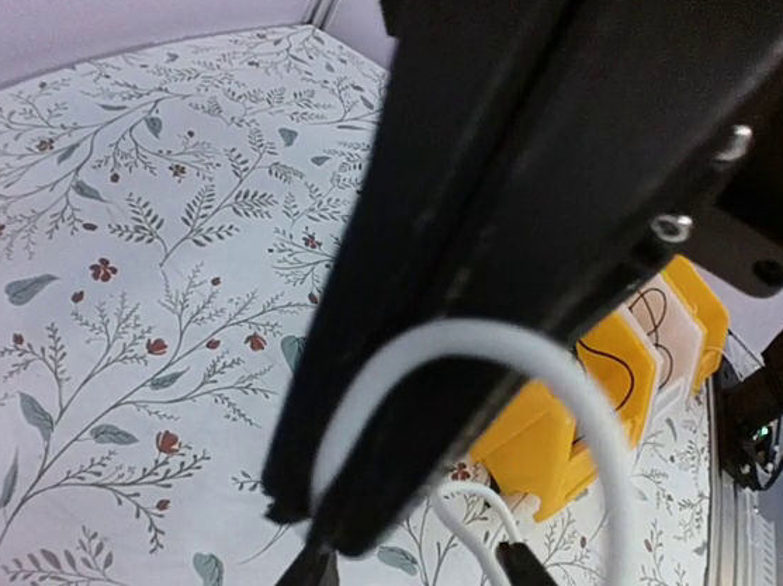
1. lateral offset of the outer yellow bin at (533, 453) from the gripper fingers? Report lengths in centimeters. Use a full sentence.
The horizontal offset in the image from the tool tip to the outer yellow bin at (533, 453) is 6.1 cm right.
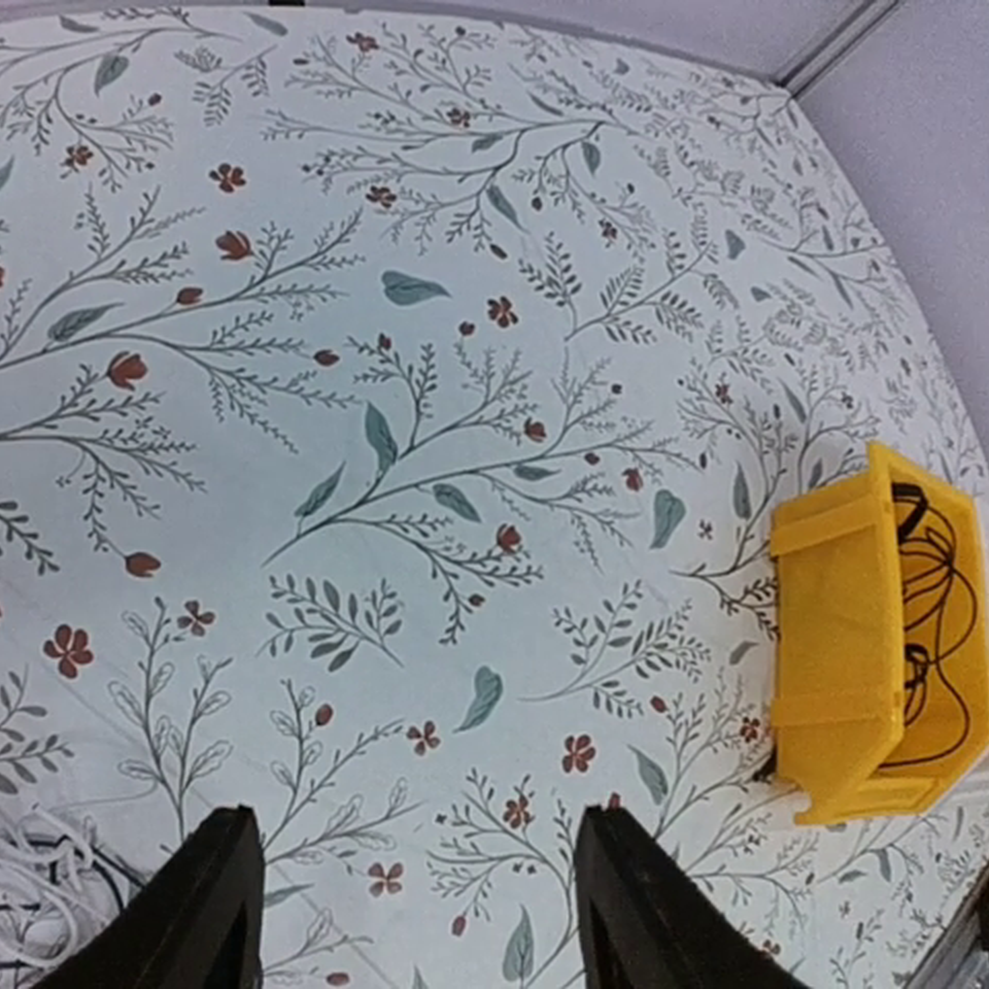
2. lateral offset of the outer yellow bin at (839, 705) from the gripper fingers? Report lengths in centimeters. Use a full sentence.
The horizontal offset in the image from the tool tip to the outer yellow bin at (839, 705) is 18.8 cm right.
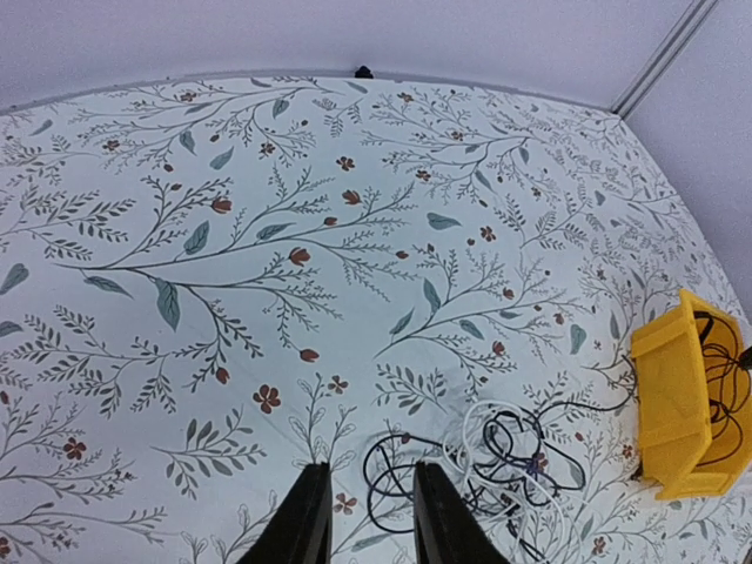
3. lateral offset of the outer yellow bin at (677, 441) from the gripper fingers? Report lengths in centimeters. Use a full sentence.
The horizontal offset in the image from the tool tip to the outer yellow bin at (677, 441) is 24.6 cm right.
